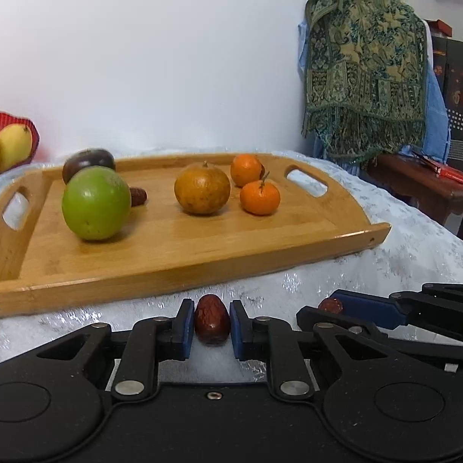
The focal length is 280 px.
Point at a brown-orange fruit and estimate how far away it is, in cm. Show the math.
Pixel: (202, 188)
Edge pixels: (174, 188), (230, 188)
Apparent size = 230 - 174 = 56 px
Real size ~ 5.3 cm
Depth = focal length * real size / apparent size = 280 * 5.3 / 56 = 26.5 cm
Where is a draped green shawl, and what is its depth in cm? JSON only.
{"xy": [363, 76], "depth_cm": 63.7}
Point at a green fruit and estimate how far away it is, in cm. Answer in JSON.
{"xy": [95, 202], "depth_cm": 19.5}
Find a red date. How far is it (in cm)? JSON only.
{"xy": [211, 318], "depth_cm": 13.2}
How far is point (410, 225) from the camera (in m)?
0.34
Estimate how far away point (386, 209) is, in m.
0.37
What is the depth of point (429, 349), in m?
0.09
